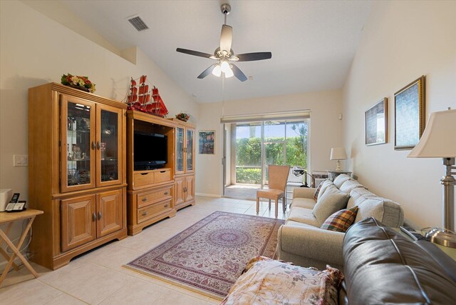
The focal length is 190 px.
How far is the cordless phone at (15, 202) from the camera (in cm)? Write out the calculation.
Edge pixels: (5, 207), (25, 207)
Physical span parallel to the image plane: about 21.1 cm
Apparent span = 25 - 5 = 20 px
Distance from the camera = focal length * physical span / apparent span = 190 * 21.1 / 20 = 200.5 cm
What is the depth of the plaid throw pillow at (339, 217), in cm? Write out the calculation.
Edge pixels: (320, 228), (358, 206)
Physical span parallel to the image plane: about 36.7 cm
Apparent span = sqrt((358 - 320)^2 + (228 - 206)^2) = 44 px
Distance from the camera = focal length * physical span / apparent span = 190 * 36.7 / 44 = 158.5 cm
